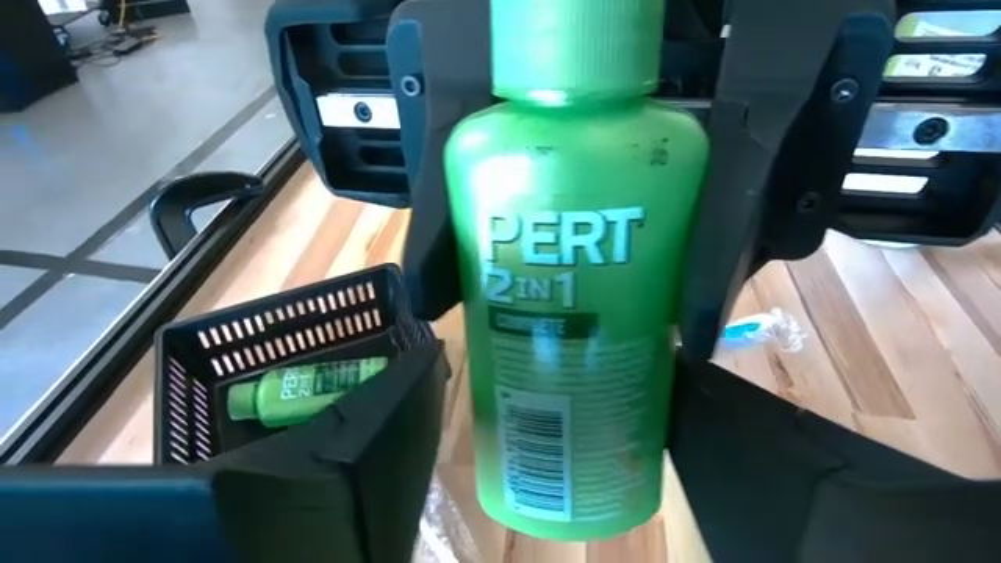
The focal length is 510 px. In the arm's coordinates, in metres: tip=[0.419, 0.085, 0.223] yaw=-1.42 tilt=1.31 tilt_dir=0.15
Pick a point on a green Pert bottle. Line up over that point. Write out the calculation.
Green Pert bottle: pixel (574, 163)
Where the gripper would land: (550, 375)
Offset right in the image ~ 0.000 m
Offset up in the image ~ -0.010 m, after correcting for the viewing angle (in raw pixels, the point is above the landing spot)
Image right, in the arm's axes = (cos(yaw), sin(yaw)) = (cos(-1.42), sin(-1.42)) = (0.150, -0.989)
Image up, in the arm's axes = (-sin(yaw), cos(yaw)) = (0.989, 0.150)
Move = offset right * image right + offset up * image up = 0.000 * (0.150, -0.989) + (-0.010) * (0.989, 0.150) = (-0.010, -0.002) m
Goal = tip + move = (0.419, 0.085) + (-0.010, -0.002) = (0.409, 0.083) m
Distance to move = sqrt((-0.010)**2 + (-0.002)**2) = 0.010 m
Lined up to begin with (within 0.02 m)? 0.010 < 0.02, so yes
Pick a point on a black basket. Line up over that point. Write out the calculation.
Black basket: pixel (341, 319)
Where the gripper would land: (550, 375)
Offset right in the image ~ -0.126 m
Offset up in the image ~ 0.206 m
Image right, in the arm's axes = (cos(yaw), sin(yaw)) = (cos(-1.42), sin(-1.42)) = (0.150, -0.989)
Image up, in the arm's axes = (-sin(yaw), cos(yaw)) = (0.989, 0.150)
Move = offset right * image right + offset up * image up = -0.126 * (0.150, -0.989) + 0.206 * (0.989, 0.150) = (0.185, 0.156) m
Goal = tip + move = (0.419, 0.085) + (0.185, 0.156) = (0.604, 0.241) m
Distance to move = sqrt(0.185**2 + 0.156**2) = 0.242 m
Lined up to begin with (within 0.02 m)? 0.242 >= 0.02, so no
